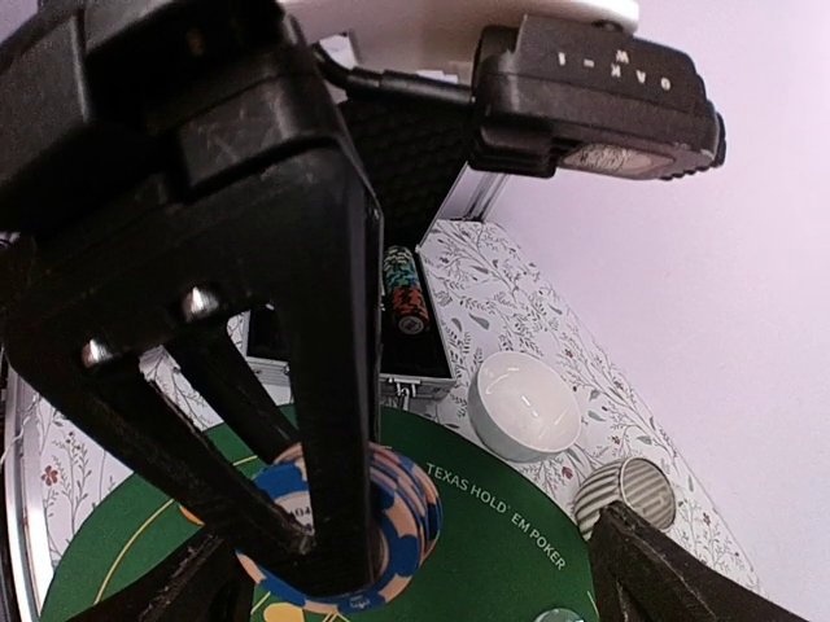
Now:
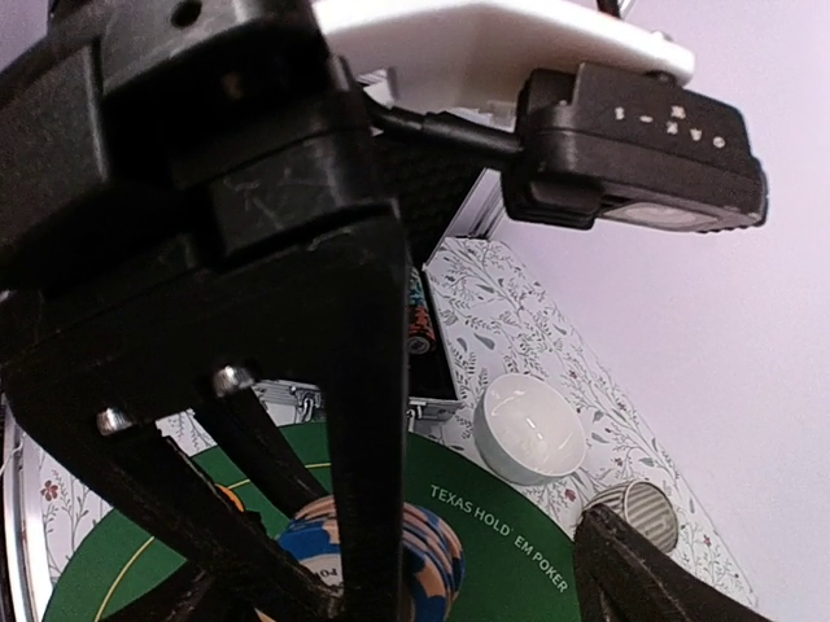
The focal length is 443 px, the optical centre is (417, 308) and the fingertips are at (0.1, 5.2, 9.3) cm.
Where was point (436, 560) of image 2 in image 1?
[407, 499]
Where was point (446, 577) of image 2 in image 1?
[419, 518]
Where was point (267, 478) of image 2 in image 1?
[249, 428]
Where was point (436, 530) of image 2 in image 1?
[410, 474]
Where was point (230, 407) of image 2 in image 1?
[213, 360]
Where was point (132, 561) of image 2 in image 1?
[131, 543]
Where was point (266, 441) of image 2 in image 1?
[248, 393]
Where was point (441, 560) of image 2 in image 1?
[413, 501]
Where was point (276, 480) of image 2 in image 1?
[257, 429]
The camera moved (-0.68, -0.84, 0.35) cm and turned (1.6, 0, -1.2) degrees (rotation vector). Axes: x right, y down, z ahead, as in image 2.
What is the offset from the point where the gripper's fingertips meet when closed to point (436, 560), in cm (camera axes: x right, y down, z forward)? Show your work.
In image 1: (407, 499)
Lens distortion: too large to triangulate
Depth by eye ≈ 7.6 cm
Right of the camera ≈ 0.4 cm
Down from the camera ≈ 4.8 cm
From the fingertips = (right, down, depth) − fingertips = (0.4, 4.8, 7.6) − (0.1, 5.2, 9.3) = (0.3, -0.4, -1.7) cm
Between the fingers? maybe
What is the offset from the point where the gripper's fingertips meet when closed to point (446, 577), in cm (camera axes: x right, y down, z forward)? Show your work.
In image 1: (419, 518)
Lens distortion: too large to triangulate
Depth by eye ≈ 7.6 cm
Right of the camera ≈ 0.6 cm
Down from the camera ≈ 5.3 cm
From the fingertips = (right, down, depth) − fingertips = (0.6, 5.3, 7.6) − (0.1, 5.2, 9.3) = (0.5, 0.1, -1.7) cm
Between the fingers? yes
